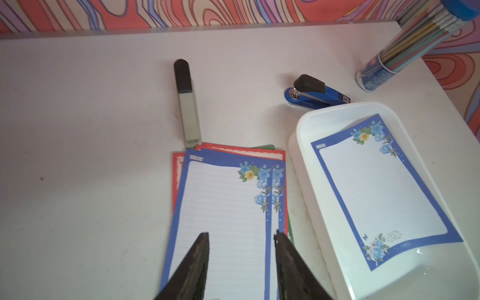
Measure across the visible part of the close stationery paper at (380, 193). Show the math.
True size ≈ 16.9 cm
Endpoints: (343, 211), (419, 176)
Apparent size = √((419 - 343)² + (211 - 176)²) = 84 px
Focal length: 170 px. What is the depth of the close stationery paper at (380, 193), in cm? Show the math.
Depth = focal length · true size / apparent size = 170 · 16.9 / 84 = 34.2 cm
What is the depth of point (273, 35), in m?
0.464
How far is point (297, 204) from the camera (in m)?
0.327
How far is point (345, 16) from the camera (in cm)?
56.7
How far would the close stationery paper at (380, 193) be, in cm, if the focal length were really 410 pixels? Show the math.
Depth = focal length · true size / apparent size = 410 · 16.9 / 84 = 82.5 cm
